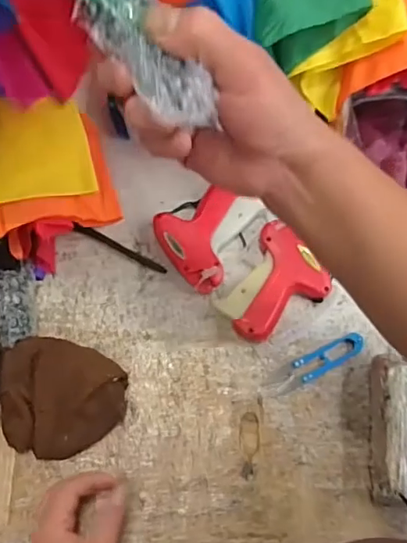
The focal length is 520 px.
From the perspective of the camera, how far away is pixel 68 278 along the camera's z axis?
560 millimetres

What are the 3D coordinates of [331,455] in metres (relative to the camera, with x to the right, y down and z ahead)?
(0.131, 0.188, 0.509)

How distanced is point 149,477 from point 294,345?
0.664 ft

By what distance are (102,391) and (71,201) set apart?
0.632 ft

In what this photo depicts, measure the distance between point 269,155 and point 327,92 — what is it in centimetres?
29.9

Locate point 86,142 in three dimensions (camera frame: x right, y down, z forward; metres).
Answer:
(-0.115, -0.124, 0.530)

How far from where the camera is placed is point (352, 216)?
1.001 feet

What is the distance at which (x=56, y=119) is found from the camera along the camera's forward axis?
515 millimetres

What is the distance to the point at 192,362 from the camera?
53.5 centimetres

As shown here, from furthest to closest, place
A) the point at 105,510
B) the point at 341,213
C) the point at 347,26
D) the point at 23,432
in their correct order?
the point at 347,26
the point at 23,432
the point at 105,510
the point at 341,213

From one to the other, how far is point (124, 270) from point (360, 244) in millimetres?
312

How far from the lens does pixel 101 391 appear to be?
479 mm

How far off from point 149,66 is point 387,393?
37.6cm

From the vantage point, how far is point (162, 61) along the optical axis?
10.62 inches

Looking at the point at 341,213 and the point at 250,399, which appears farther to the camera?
the point at 250,399

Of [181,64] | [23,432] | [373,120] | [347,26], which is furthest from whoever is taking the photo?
[373,120]

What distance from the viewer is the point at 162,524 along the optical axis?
47.5cm

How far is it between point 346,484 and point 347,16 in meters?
0.450

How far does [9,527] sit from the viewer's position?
468 mm

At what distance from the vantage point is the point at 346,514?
486 mm

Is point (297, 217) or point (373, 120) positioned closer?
point (297, 217)

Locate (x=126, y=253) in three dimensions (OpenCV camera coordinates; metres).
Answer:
(-0.084, -0.017, 0.574)
